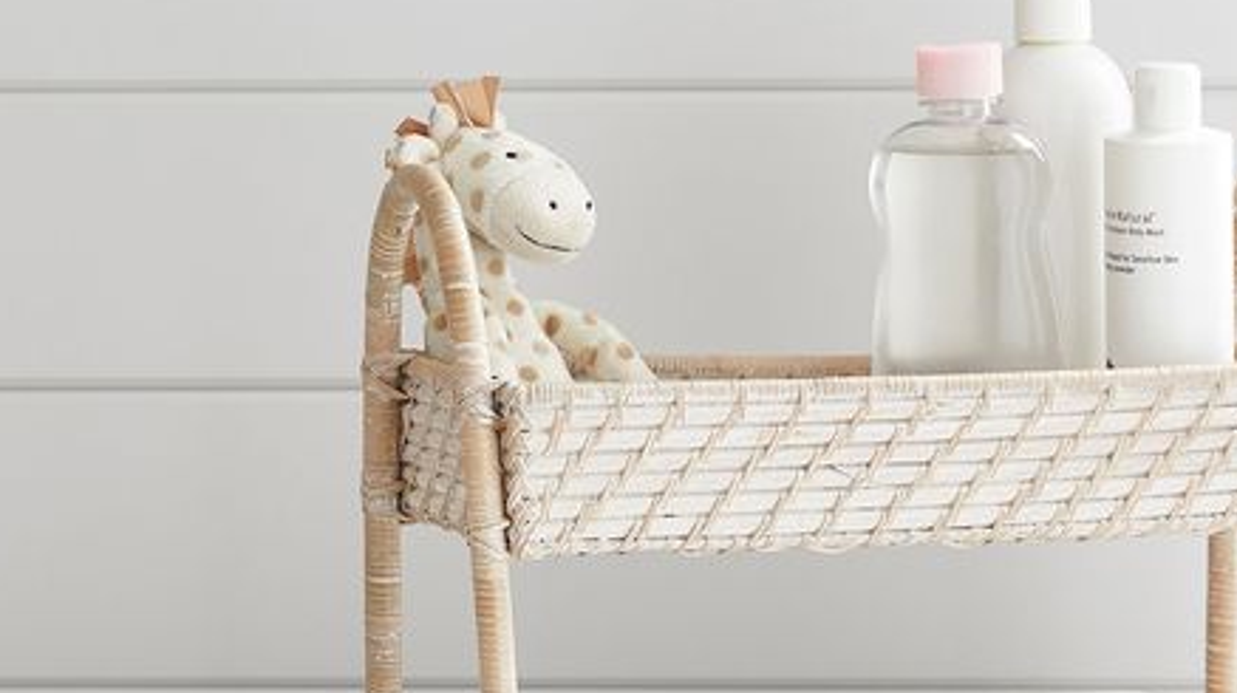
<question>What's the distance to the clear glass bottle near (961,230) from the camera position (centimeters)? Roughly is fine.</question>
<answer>166</answer>
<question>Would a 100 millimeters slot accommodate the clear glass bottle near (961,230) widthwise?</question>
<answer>Yep.</answer>
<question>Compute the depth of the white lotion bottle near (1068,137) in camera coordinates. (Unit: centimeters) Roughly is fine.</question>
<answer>168</answer>
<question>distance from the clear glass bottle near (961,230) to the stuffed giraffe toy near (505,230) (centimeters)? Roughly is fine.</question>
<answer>18</answer>
